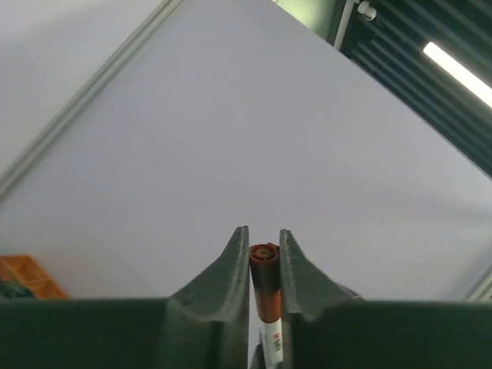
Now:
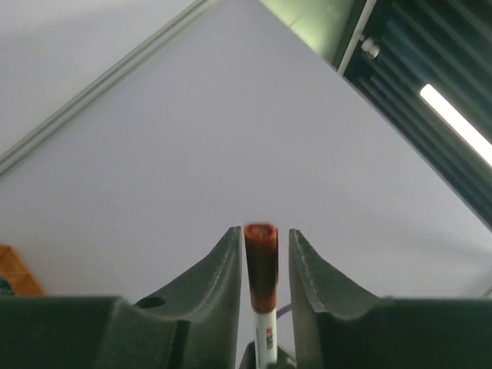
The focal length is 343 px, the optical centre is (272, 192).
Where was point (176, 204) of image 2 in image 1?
[182, 197]
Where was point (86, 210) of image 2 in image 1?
[96, 213]
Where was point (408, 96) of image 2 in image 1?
[411, 56]
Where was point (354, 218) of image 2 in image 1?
[362, 192]
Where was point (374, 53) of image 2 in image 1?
[371, 15]
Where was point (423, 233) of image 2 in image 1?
[434, 200]
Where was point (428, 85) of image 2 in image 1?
[430, 43]
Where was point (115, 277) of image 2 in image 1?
[132, 275]
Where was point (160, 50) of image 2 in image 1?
[147, 43]
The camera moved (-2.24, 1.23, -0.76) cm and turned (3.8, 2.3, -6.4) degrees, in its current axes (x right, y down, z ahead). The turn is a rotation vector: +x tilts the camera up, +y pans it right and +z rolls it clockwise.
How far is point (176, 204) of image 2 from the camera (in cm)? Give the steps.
Same point in image 1: (182, 197)
Lens distortion: small
With the camera's turn undone = (182, 197) rotated by (-3.8, -2.3, 6.4) degrees = (166, 209)
Shift in x = 166 - 176 = -10 px
Pixels from centre = 166 - 272 = -106 px
Depth = (focal length * move right - pixels from centre * move ahead) / shift = (343 * (-2.24) - (-106) * (-0.76)) / (-10) = (-768.32 - 80.56) / (-10) = -848.88 / (-10) = 84.9 cm
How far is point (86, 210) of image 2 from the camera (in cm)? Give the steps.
Same point in image 1: (96, 213)
Lens distortion: small
With the camera's turn undone = (96, 213) rotated by (-3.8, -2.3, 6.4) degrees = (75, 216)
Shift in x = 75 - 86 = -11 px
Pixels from centre = 75 - 272 = -197 px
Depth = (focal length * move right - pixels from centre * move ahead) / shift = (343 * (-2.24) - (-197) * (-0.76)) / (-11) = (-768.32 - 149.72) / (-11) = -918.04 / (-11) = 83.5 cm
